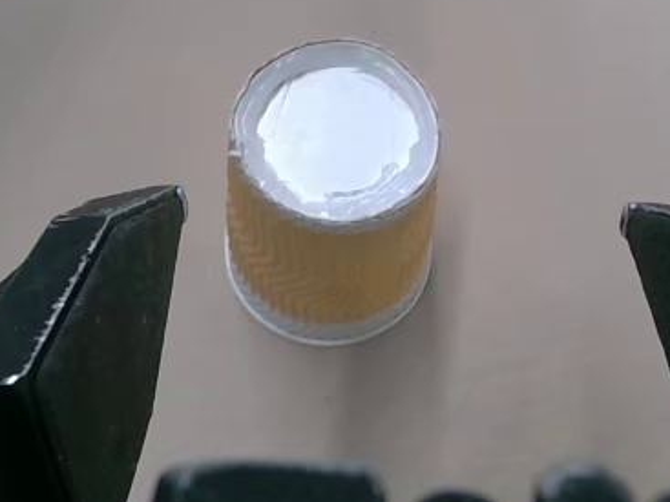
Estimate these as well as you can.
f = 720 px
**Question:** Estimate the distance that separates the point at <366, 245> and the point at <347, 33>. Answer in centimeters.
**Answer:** Approximately 13.1 cm

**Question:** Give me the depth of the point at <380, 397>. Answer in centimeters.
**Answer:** Approximately 22.8 cm

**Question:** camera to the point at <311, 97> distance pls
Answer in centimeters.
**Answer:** Approximately 18.2 cm

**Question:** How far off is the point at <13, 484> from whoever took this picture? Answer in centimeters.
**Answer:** Approximately 6.4 cm

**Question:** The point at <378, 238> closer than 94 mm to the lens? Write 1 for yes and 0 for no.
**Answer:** 0

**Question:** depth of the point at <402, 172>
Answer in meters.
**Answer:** Approximately 0.173 m

